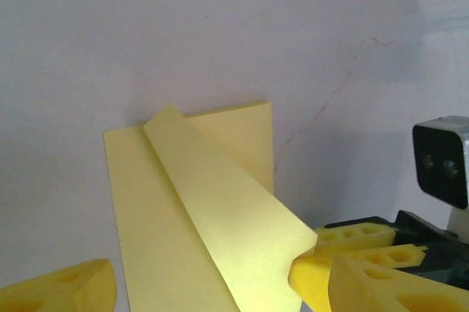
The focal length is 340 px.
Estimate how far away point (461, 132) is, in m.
0.17
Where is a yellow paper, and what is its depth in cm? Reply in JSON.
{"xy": [253, 238], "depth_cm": 16.9}
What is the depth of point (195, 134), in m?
0.15
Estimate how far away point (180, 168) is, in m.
0.15
